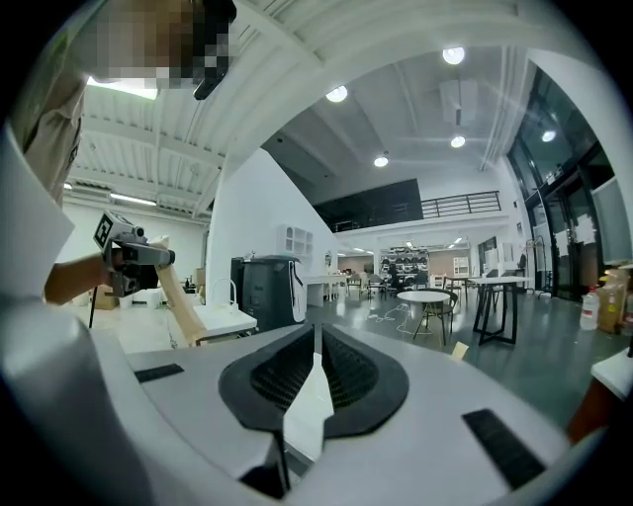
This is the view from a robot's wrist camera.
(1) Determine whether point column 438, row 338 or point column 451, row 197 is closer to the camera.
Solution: Point column 438, row 338
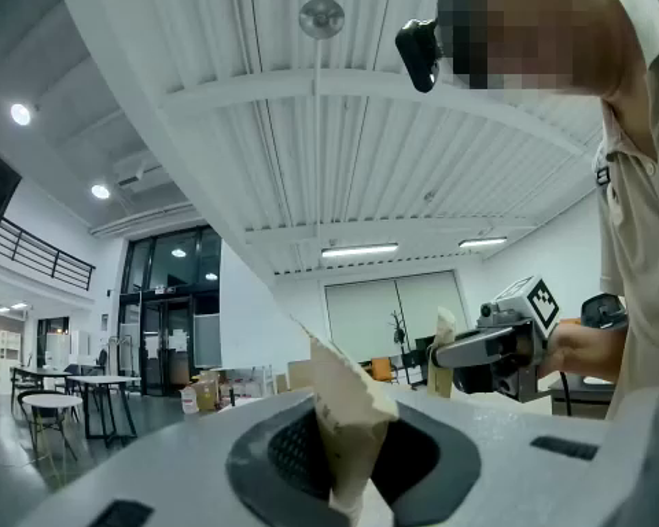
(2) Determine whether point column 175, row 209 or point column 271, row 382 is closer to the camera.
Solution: Point column 271, row 382
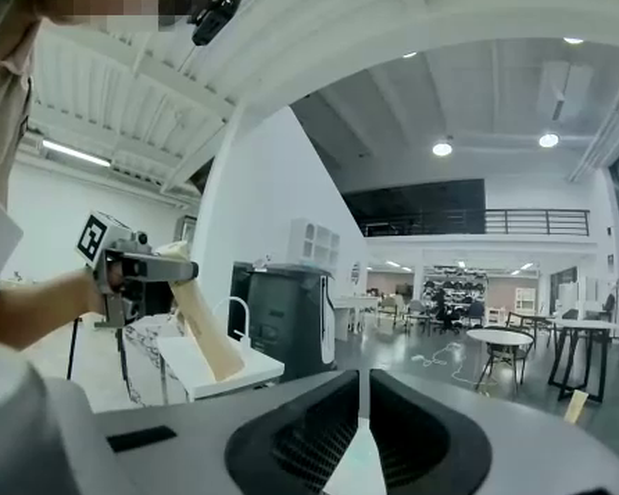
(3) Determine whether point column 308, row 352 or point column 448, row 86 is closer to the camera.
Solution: Point column 308, row 352
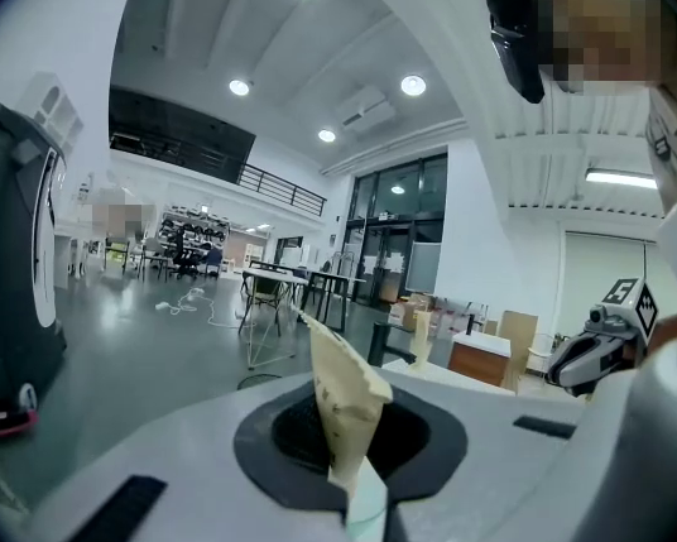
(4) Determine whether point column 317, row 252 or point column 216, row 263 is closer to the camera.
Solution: Point column 216, row 263
